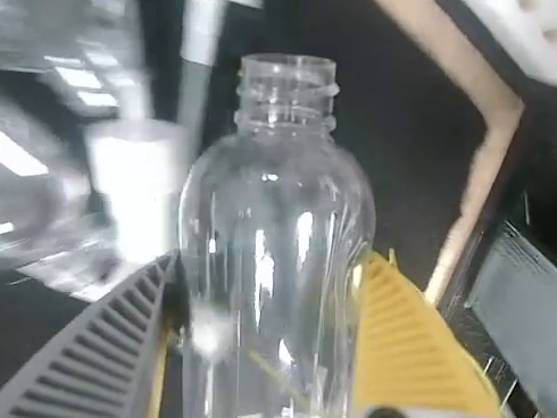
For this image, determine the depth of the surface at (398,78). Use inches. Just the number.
6.4
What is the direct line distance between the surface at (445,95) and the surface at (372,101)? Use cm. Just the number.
2.3
